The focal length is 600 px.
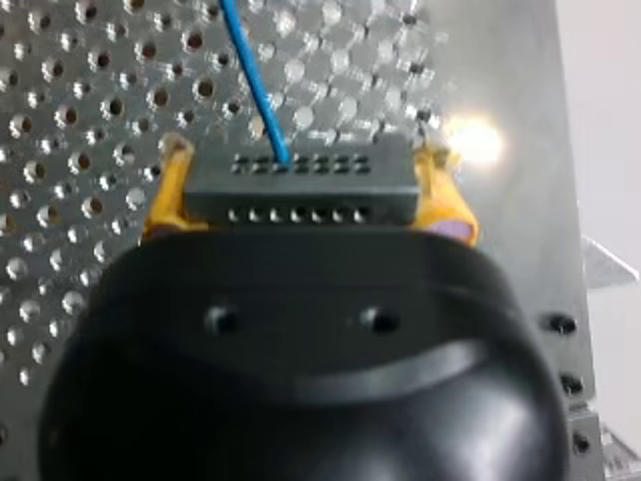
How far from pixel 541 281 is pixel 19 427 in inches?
10.00

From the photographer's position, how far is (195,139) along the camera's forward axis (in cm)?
25.8

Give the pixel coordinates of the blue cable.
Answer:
(257, 81)

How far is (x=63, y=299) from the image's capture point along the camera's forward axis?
0.875 ft

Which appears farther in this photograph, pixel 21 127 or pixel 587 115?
pixel 587 115

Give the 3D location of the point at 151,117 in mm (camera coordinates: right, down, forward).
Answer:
(-73, -53, 254)

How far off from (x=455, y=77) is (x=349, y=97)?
0.150ft

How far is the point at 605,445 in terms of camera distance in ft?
1.096

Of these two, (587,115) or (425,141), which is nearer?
(425,141)

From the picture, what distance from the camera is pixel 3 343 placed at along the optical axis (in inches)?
10.57

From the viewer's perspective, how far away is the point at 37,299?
26.6cm

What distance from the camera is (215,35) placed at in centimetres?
25.0

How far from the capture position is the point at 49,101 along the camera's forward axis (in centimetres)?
25.0

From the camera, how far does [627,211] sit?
30.0cm

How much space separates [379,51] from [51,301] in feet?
0.601

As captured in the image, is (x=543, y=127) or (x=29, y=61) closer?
(x=29, y=61)

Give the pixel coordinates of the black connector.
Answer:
(303, 189)

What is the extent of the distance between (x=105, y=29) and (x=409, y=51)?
0.419ft

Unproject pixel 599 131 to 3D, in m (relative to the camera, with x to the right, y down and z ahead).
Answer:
(0.129, -0.050, 0.289)
